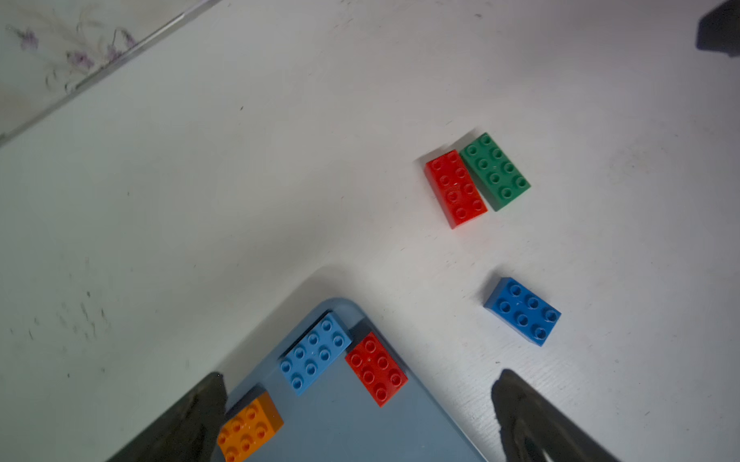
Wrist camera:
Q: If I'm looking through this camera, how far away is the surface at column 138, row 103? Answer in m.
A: 0.325 m
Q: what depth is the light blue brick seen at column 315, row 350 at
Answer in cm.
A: 24.2 cm
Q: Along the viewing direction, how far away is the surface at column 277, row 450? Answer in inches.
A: 9.7 in
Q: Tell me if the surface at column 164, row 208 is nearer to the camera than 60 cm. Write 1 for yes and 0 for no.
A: 1
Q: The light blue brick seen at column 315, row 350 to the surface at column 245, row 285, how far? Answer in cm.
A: 9.8 cm
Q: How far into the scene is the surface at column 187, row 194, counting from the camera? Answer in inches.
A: 11.7 in
